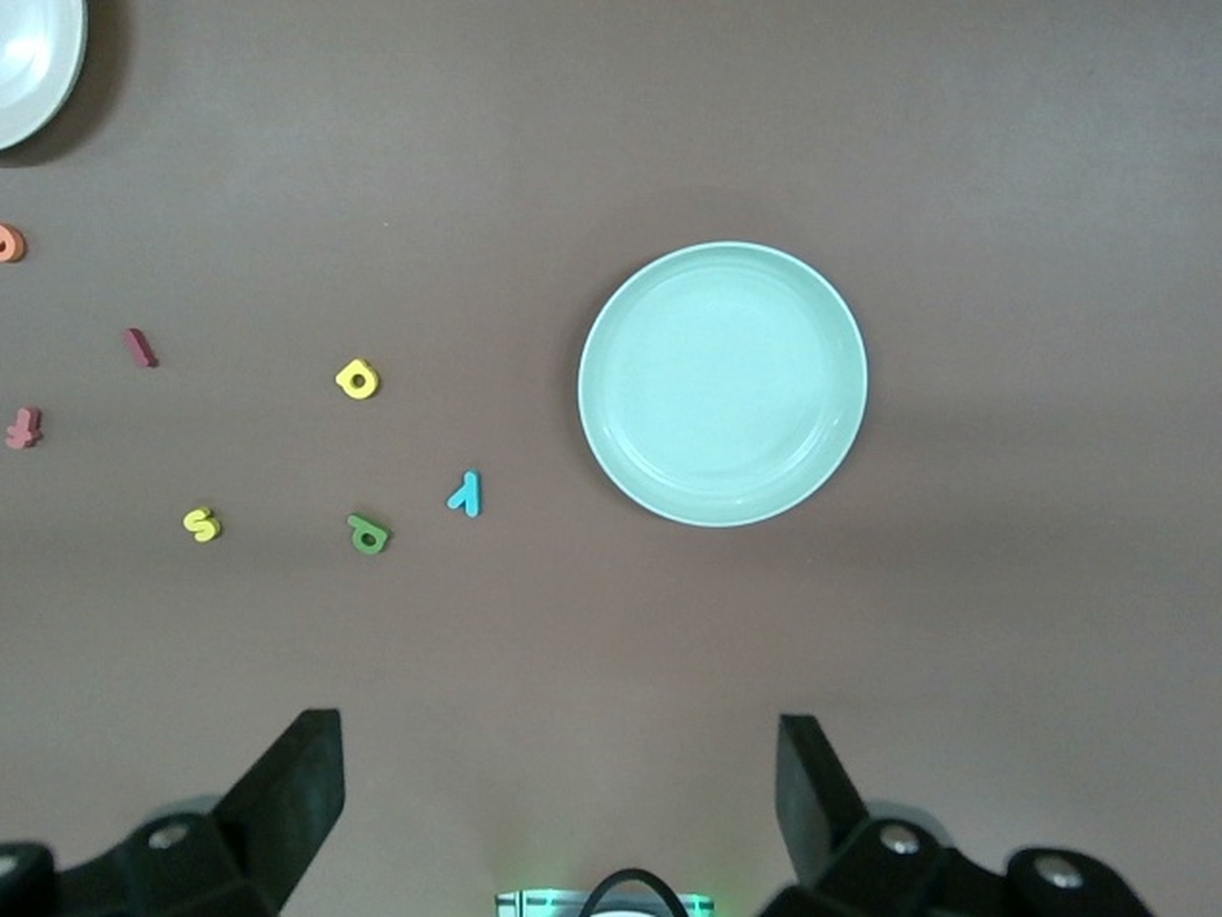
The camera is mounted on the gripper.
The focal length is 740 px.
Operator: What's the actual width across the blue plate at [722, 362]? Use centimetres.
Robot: I'd say 19.7 centimetres.
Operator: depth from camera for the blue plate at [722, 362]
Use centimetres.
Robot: It's about 52.5 centimetres away.
